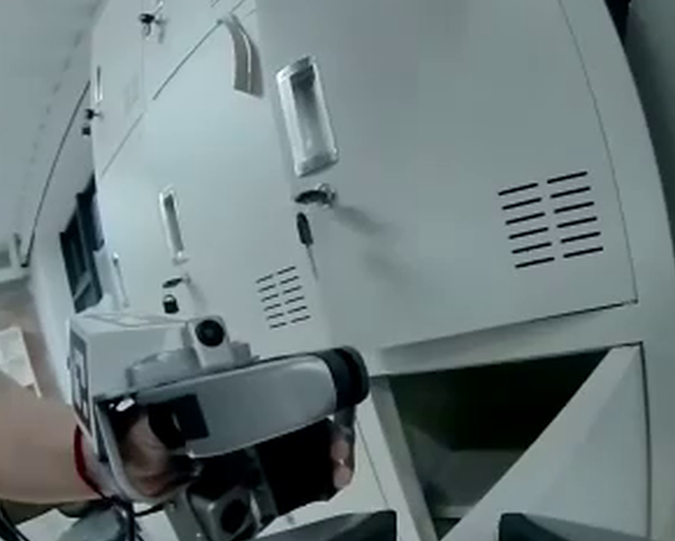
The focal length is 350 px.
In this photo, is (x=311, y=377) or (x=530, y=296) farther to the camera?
(x=530, y=296)

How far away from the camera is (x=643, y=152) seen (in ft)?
0.55

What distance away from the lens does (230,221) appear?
0.45 m

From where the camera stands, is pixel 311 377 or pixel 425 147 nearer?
pixel 311 377

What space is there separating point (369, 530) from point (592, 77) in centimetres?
28.2

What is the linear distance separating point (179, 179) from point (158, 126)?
0.12 meters

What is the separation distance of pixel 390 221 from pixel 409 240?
0.02 meters

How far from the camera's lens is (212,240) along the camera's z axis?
475 mm

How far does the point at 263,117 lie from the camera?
39.6cm

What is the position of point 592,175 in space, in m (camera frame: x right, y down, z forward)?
(0.161, -0.070, 0.189)

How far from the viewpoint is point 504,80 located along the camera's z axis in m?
0.22

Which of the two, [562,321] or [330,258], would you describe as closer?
[562,321]

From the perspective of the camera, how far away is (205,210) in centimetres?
47.9

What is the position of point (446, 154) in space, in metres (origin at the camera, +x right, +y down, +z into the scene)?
(0.076, -0.088, 0.250)

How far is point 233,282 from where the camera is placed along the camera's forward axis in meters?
0.45

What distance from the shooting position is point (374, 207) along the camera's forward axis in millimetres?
288

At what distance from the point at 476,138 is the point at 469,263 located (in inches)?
3.63
